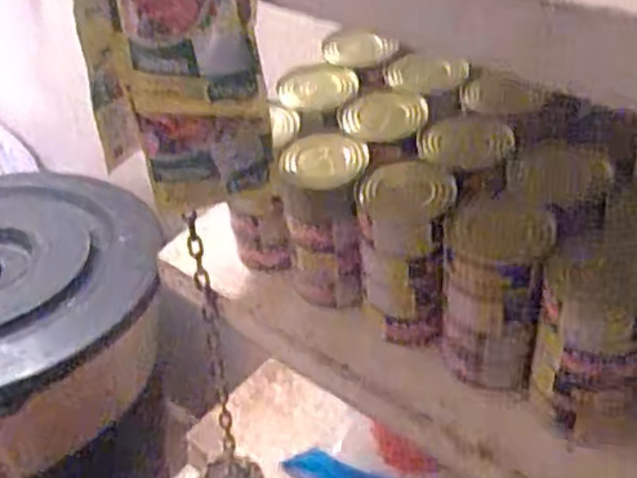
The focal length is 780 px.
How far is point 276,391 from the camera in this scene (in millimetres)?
868

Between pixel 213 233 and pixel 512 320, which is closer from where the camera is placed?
pixel 512 320

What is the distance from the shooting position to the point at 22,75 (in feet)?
4.31

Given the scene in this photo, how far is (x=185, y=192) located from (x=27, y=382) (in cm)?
48.0

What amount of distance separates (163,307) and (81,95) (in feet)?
1.41

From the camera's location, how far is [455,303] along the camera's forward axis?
500 millimetres

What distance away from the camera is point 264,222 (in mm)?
592

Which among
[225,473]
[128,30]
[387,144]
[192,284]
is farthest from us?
[225,473]

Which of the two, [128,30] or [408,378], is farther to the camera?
[408,378]

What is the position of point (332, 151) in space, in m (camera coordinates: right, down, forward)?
(0.009, -0.062, 0.547)

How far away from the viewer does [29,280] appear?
1005 mm

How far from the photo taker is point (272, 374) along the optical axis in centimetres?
87.9

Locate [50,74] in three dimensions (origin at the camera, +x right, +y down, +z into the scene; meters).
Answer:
(-0.454, -0.280, 1.277)

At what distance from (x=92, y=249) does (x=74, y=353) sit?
0.650 ft

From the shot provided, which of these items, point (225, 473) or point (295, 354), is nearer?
point (295, 354)

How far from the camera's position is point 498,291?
0.48 meters

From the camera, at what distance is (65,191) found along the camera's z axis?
3.748ft

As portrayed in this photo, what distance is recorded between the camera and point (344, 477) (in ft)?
2.30

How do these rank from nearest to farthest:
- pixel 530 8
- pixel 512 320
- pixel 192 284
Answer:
pixel 530 8
pixel 512 320
pixel 192 284

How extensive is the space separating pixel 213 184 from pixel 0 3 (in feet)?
2.98

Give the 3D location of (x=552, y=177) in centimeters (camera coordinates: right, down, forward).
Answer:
(15.2, -4.1, 51.4)

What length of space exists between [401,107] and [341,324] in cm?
17.0

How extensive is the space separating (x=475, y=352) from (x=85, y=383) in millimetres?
713
